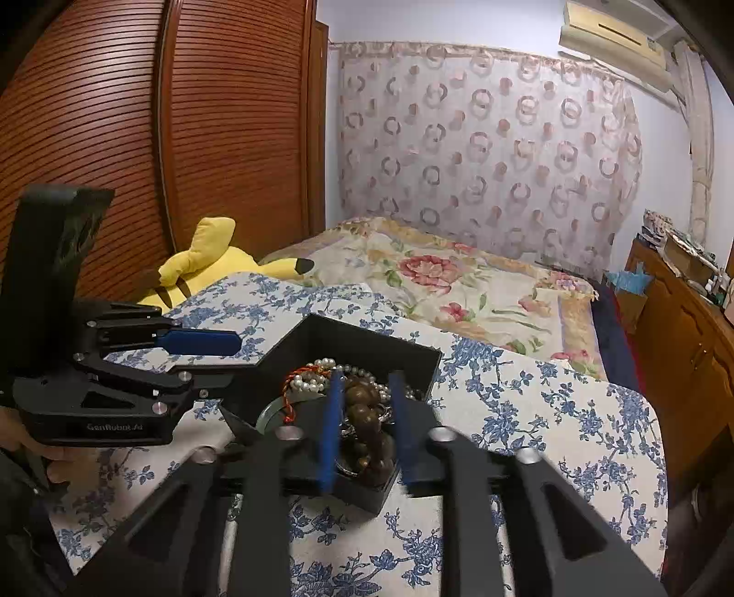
The spot at pixel [507, 397] and the spot at pixel [285, 75] differ in depth, and the closer of them is the spot at pixel [507, 397].
The estimated depth of the spot at pixel [564, 244] from the camera is one hundred fifty-nine centimetres.
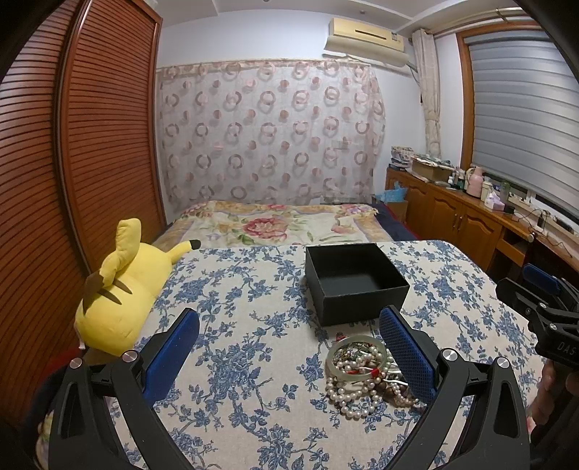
The spot at pixel [282, 100] and the spot at pixel [400, 340] differ in depth, and the closer of them is the spot at pixel [400, 340].
The estimated depth of the spot at pixel [137, 175] from the camera is ninety-two centimetres.
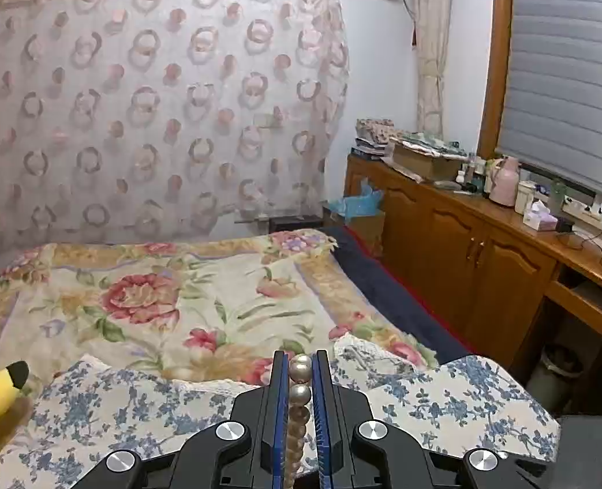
The spot at pixel [470, 145] and the spot at pixel [211, 273] differ in depth, and the closer of them is the spot at pixel [211, 273].
The estimated depth of the spot at pixel [149, 184] from the camera is one hundred eighty-five centimetres.
